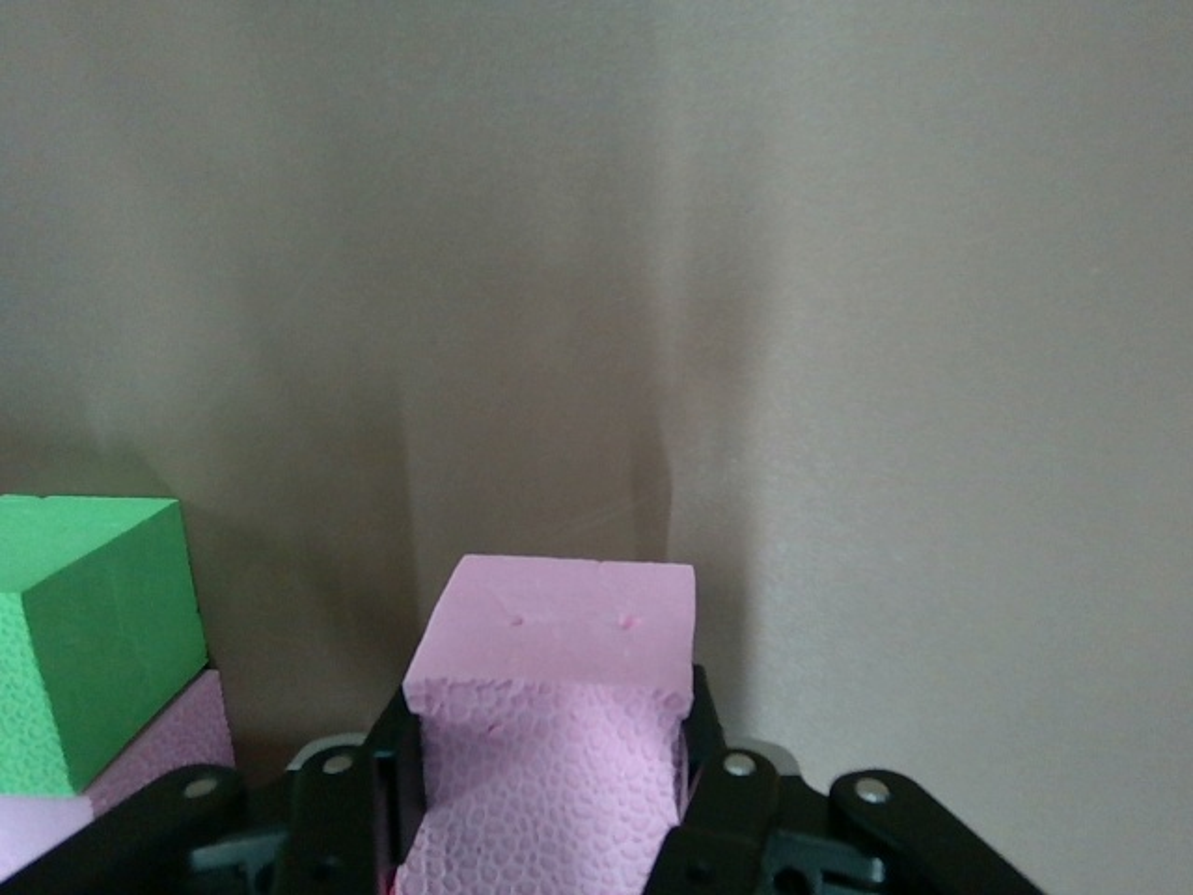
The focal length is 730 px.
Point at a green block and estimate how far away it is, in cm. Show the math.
Position in the image: (101, 633)
Opposite edges: (103, 498), (103, 767)
Span in the image = 767 - 498 = 269 px
Actual span ≈ 7.8 cm
Distance = focal length * actual span / span in the image = 730 * 7.8 / 269 = 21.2 cm
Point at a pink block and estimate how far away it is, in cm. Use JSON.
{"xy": [548, 685], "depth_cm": 13.3}
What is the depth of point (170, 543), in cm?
22.4
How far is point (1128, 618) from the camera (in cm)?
21.6
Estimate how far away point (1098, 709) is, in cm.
22.6
